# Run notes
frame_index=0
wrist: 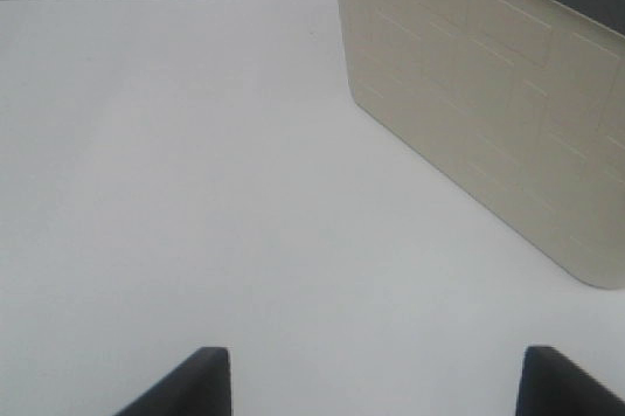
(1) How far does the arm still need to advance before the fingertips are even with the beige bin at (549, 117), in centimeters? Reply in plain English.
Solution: 24.8cm in the pointing direction.
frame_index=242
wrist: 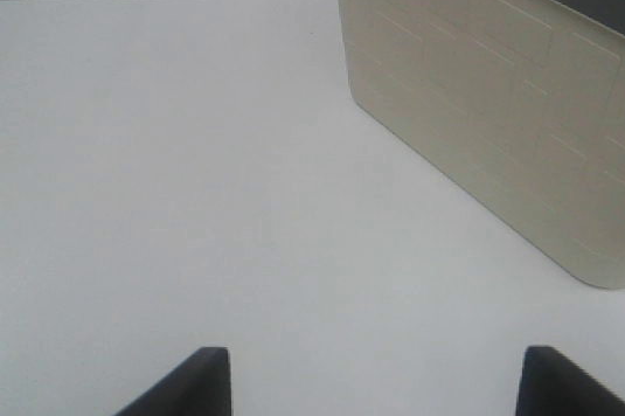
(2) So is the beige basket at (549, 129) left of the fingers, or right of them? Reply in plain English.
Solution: I'm going with right.
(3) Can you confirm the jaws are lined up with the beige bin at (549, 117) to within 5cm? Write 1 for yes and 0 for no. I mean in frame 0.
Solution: 0
